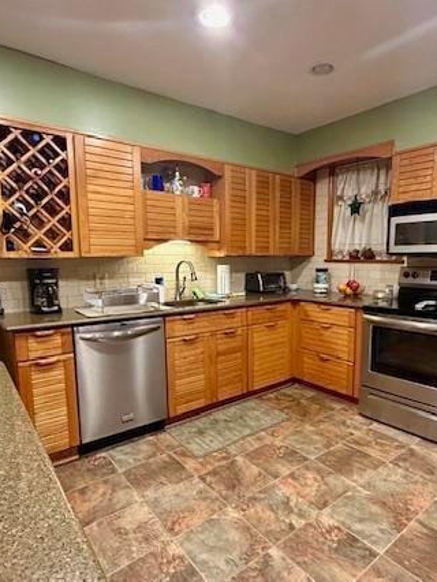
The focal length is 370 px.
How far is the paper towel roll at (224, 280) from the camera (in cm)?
355.1
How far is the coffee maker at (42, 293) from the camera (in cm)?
258.4
